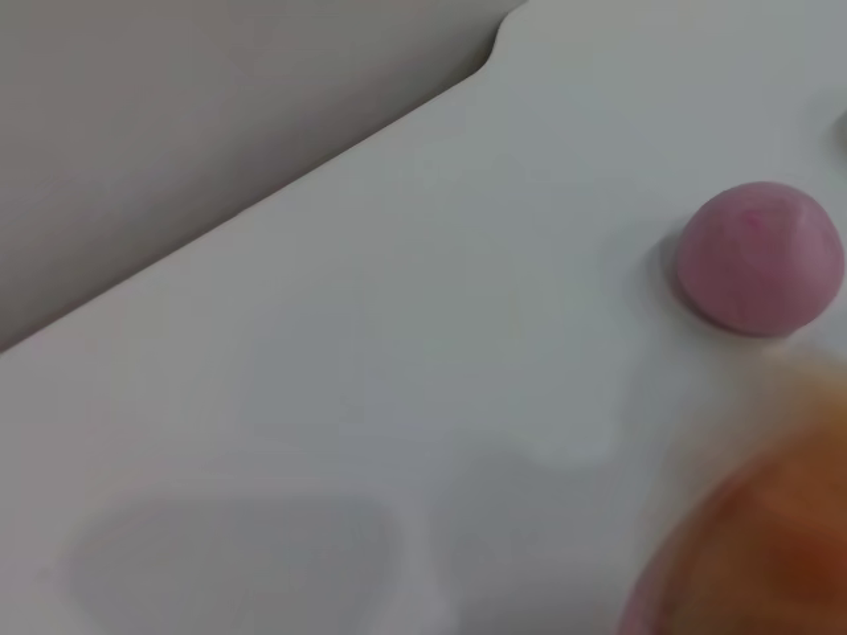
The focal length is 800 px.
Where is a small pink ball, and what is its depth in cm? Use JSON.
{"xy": [760, 254], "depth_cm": 31.5}
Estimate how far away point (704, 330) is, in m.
0.34
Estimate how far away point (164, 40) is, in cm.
30.4
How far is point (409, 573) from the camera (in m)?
0.27
